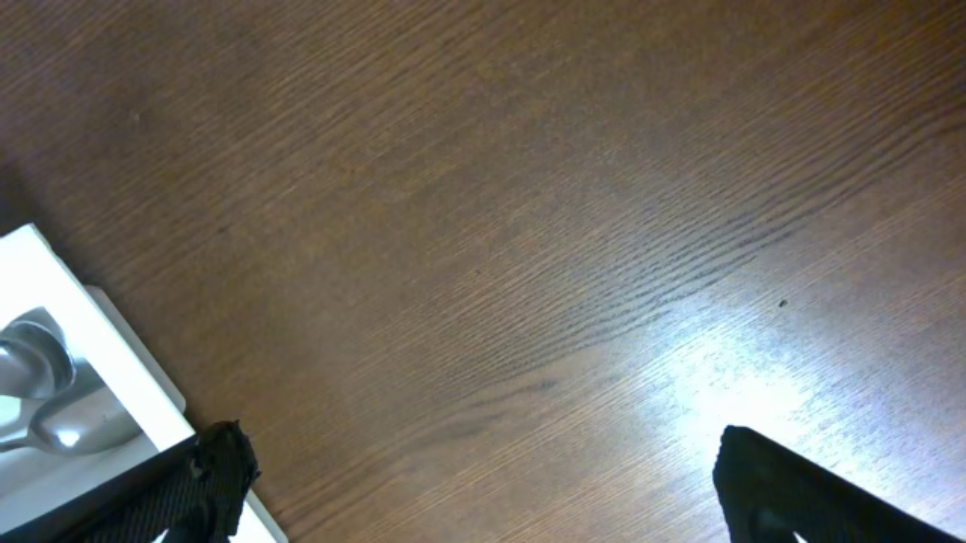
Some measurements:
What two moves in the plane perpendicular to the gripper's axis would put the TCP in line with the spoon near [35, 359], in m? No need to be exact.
Move the gripper 0.22m to the left and 0.07m down.
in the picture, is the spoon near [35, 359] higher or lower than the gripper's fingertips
The spoon near [35, 359] is higher in the picture.
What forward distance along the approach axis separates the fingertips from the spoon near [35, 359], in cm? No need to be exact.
12cm more.
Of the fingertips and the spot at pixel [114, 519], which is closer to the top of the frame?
The fingertips are closer to the top edge than the spot at pixel [114, 519].
